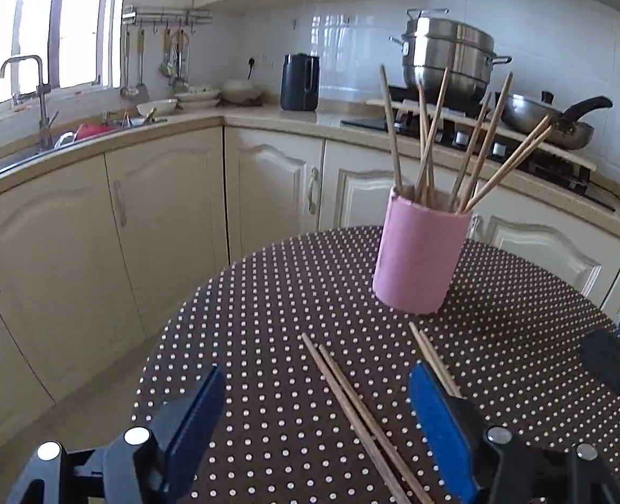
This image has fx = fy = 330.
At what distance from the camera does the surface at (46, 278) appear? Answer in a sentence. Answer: From the viewpoint of this photo, the surface at (46, 278) is 69.5 cm away.
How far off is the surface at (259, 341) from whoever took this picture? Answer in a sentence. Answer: The distance between the lens and the surface at (259, 341) is 28.9 cm.
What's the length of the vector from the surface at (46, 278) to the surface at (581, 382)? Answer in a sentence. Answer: Going straight from the surface at (46, 278) to the surface at (581, 382) covers 112.6 cm.
